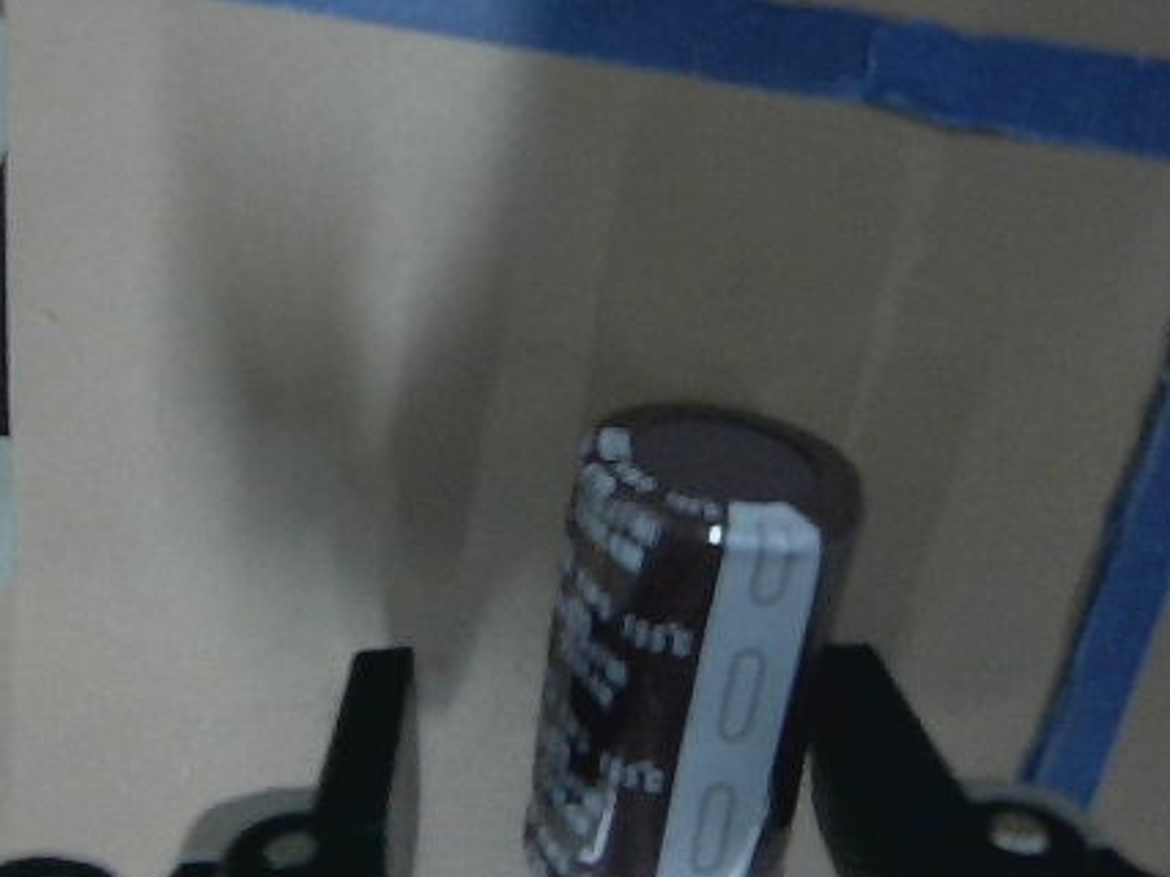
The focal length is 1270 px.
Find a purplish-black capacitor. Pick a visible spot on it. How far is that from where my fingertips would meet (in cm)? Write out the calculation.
Where the fingertips would meet: at (609, 720), depth ≈ 16.0 cm
Purplish-black capacitor: at (713, 519), depth ≈ 12.2 cm
Forward = object depth - fingertip depth = 12.2 - 16.0 = -3.8 cm
Right of the fingertips ≈ 0.7 cm
Down from the fingertips ≈ -3.3 cm
Straight-line distance = sqrt(forward^2 + right^2 + down^2) = sqrt((-3.8)^2 + 0.7^2 + (-3.3)^2) = 5.1 cm
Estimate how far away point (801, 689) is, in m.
0.13
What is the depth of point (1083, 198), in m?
0.13
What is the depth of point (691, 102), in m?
0.14
